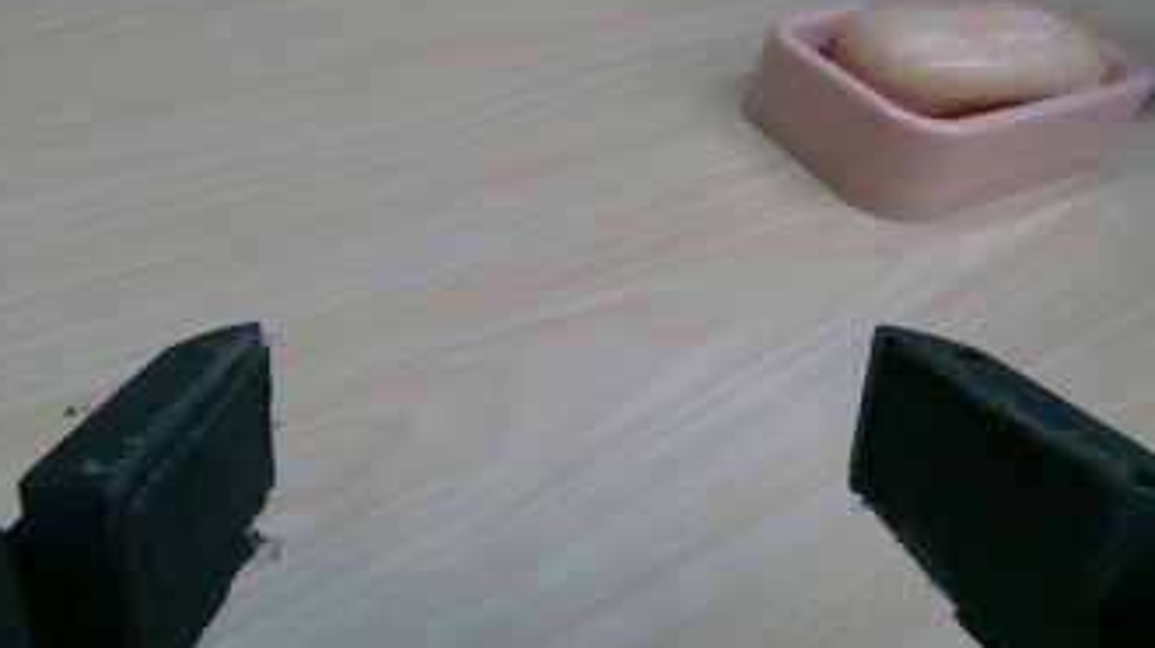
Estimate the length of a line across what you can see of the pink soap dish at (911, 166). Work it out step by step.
Actual size ≈ 12.7 cm
Opposite edges: (747, 95), (1107, 146)
Size in pixels = √((1107 − 747)² + (146 − 95)²) = 364 px
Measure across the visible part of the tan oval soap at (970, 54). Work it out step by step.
Actual size ≈ 9.1 cm
Opposite edges: (831, 54), (1104, 54)
Size in pixels = 1104 − 831 = 273 px
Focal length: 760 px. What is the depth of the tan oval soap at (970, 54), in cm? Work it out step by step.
Depth = focal length × actual size / size in pixels = 760 × 9.1 / 273 = 25.3 cm
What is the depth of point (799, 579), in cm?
16.2
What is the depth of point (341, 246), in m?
0.227
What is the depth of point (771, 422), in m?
0.191
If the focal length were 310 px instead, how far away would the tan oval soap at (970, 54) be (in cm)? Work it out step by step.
Depth = focal length × actual size / size in pixels = 310 × 9.1 / 273 = 10.3 cm
